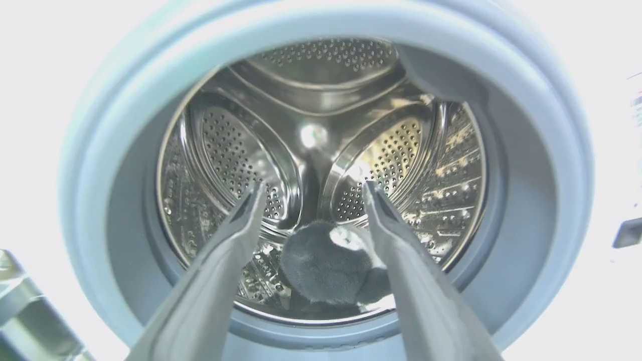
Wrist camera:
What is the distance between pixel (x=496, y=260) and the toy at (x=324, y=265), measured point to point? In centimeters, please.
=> 18.1 cm.
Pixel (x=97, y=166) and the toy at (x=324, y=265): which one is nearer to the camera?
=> Pixel (x=97, y=166).
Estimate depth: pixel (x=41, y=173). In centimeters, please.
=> 12.8 cm.
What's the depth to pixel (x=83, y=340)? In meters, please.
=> 0.176 m.
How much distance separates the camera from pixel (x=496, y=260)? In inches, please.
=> 8.1 in.
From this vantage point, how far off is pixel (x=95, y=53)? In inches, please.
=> 4.2 in.
